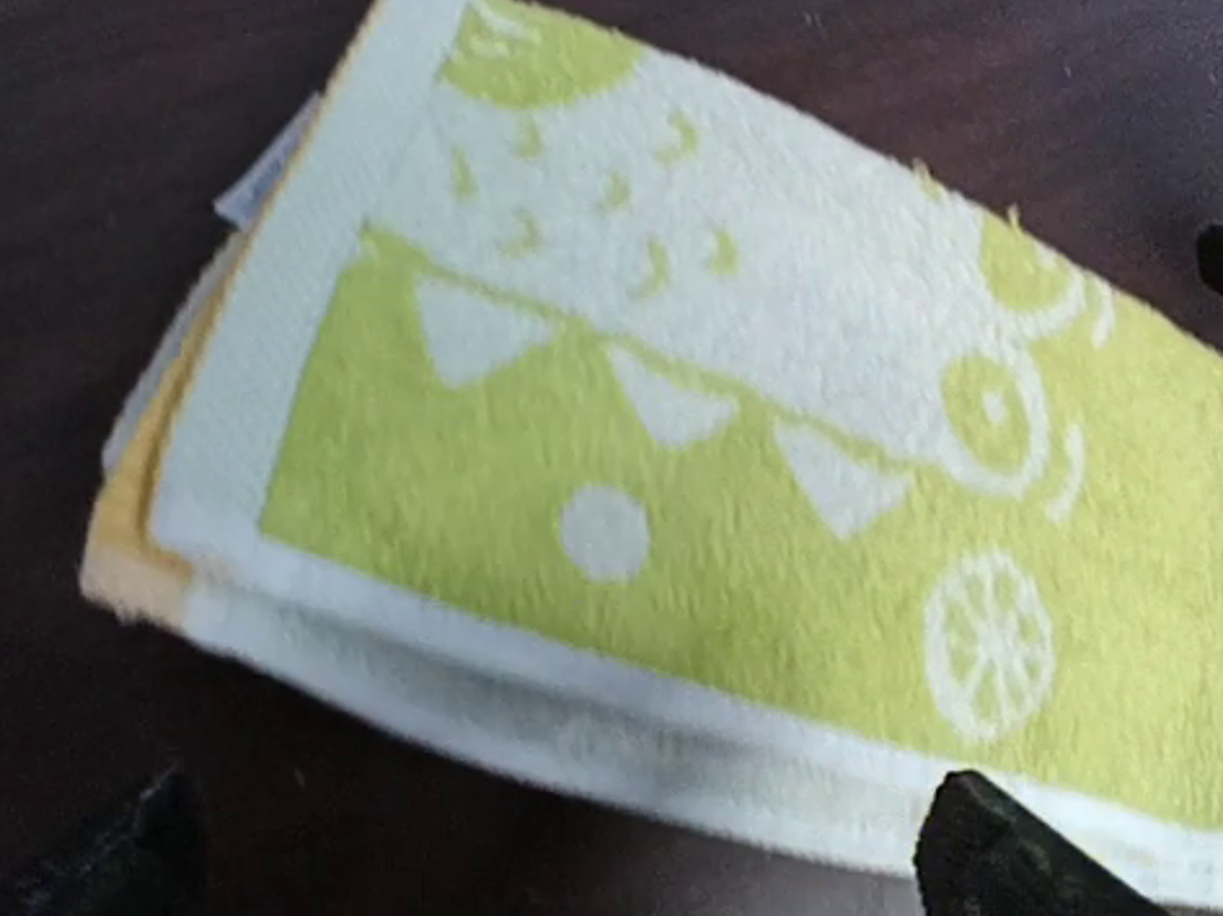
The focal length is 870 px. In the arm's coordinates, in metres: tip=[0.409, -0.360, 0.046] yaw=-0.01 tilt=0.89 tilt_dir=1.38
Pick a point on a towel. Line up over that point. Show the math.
Towel: at (611, 428)
Going straight down, the gripper lands at: (517, 819)
Error right in the image ≈ 0.010 m
Error up in the image ≈ 0.057 m
Image right, in the arm's axes = (cos(yaw), sin(yaw)) = (cos(-0.01), sin(-0.01)) = (1.000, -0.010)
Image up, in the arm's axes = (-sin(yaw), cos(yaw)) = (0.010, 1.000)
Move = error right × image right + error up × image up = 0.010 × (1.000, -0.010) + 0.057 × (0.010, 1.000) = (0.011, 0.057) m
Goal = tip + move = (0.409, -0.360) + (0.011, 0.057) = (0.420, -0.303) m
Distance to move = √(0.011² + 0.057²) = 0.058 m
Lined up already (within 0.02 m)? 0.058 ≥ 0.02, so no
